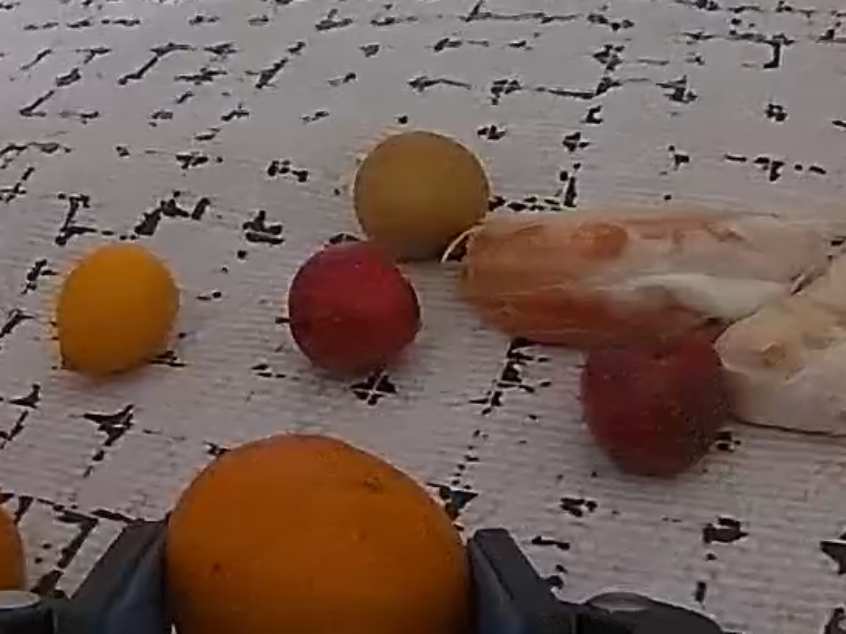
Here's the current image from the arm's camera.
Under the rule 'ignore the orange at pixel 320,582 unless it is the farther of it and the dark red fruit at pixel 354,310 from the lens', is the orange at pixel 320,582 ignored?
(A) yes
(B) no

(A)

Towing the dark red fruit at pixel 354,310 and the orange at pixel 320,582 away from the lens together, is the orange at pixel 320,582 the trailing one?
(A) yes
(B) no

(A)

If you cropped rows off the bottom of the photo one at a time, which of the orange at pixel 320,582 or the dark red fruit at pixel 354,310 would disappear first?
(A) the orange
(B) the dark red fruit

(A)

